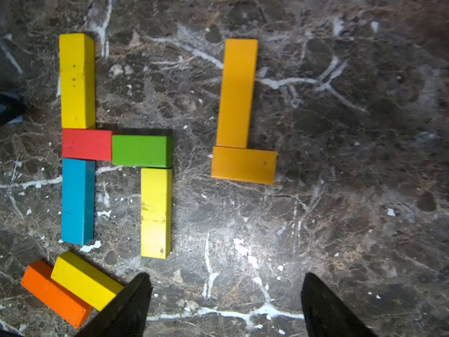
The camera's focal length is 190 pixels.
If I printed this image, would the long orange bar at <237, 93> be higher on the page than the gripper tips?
Yes.
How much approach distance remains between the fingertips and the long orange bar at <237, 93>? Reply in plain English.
12.2 cm ahead.
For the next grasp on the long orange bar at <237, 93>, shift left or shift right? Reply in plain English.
The long orange bar at <237, 93>? right.
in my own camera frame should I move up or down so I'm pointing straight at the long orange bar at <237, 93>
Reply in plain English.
Up, in the image.
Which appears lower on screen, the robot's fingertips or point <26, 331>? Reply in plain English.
Point <26, 331> is lower in the photo.
